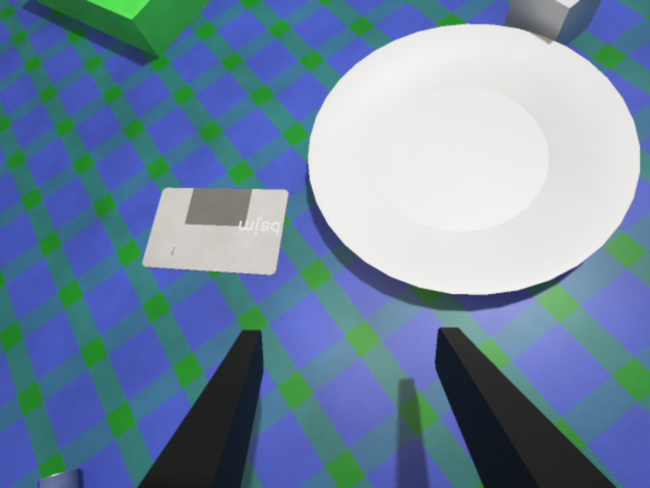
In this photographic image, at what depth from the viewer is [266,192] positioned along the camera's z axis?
240 millimetres

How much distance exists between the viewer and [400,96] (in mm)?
240

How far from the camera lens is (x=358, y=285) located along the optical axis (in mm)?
210

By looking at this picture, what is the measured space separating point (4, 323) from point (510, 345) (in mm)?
293

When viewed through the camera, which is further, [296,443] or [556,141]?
[556,141]

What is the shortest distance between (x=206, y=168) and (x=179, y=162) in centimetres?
2.2

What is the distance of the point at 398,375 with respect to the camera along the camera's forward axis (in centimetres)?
19.1

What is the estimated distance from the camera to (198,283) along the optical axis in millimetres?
228

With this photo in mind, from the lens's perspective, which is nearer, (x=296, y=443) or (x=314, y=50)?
(x=296, y=443)

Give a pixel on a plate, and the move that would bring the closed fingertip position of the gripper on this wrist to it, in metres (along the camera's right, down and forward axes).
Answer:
(473, 159), offset (0.074, -0.087, 0.072)

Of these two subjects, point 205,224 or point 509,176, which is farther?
point 205,224

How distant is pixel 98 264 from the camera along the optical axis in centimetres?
24.6

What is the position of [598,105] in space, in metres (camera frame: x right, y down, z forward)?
(0.144, -0.073, 0.206)

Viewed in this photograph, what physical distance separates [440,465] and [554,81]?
0.209 meters

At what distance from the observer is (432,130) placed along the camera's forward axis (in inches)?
9.07

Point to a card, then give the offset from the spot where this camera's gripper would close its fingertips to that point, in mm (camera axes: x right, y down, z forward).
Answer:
(217, 230), offset (-74, -47, 90)

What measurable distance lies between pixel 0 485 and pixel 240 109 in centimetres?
25.6

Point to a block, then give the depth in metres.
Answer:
(551,17), 0.217 metres

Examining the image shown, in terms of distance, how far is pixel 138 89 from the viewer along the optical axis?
294 mm

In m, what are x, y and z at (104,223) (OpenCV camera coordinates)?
(-0.145, -0.014, 0.256)
